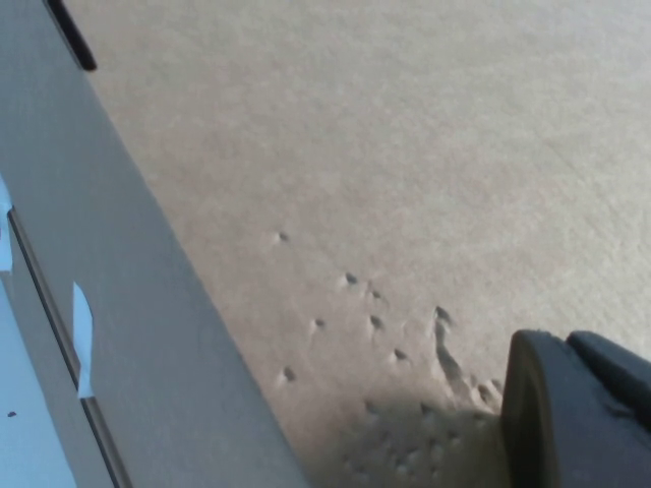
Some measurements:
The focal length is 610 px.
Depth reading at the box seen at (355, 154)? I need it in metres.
0.16
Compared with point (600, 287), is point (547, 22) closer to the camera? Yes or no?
No
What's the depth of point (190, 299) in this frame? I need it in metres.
0.13
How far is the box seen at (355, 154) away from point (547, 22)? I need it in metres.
0.12
